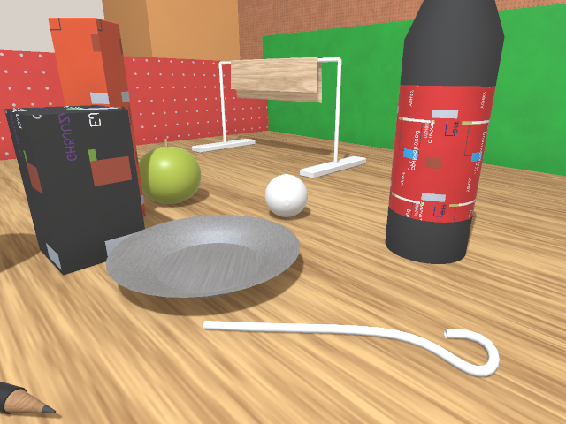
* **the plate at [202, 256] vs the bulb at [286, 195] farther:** The bulb
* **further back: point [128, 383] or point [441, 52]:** Point [441, 52]
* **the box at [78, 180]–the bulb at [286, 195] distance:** 197 mm
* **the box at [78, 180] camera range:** 303 mm
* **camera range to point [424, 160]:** 298 mm
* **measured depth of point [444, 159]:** 291 mm
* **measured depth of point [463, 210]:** 308 mm
